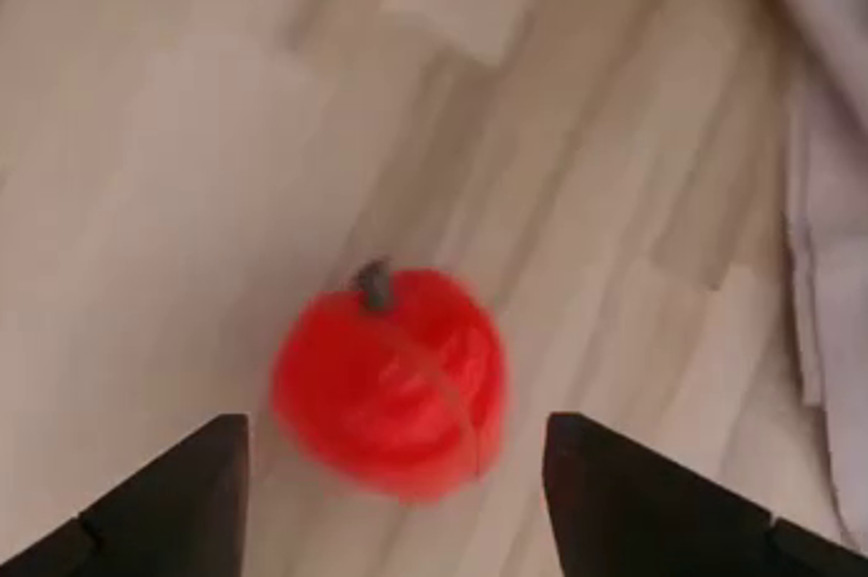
remaining TCP advance to the toy?
A. 13.0cm
B. 2.7cm
C. 7.7cm
D. 4.6cm
C.
